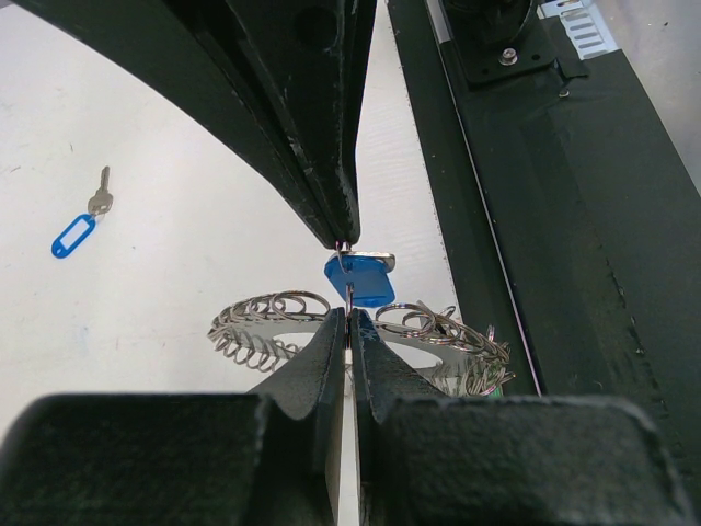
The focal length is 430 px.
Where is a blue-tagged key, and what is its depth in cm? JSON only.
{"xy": [366, 269], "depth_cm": 15.9}
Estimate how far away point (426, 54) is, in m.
0.381
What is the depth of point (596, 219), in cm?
28.8
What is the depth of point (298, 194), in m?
0.115
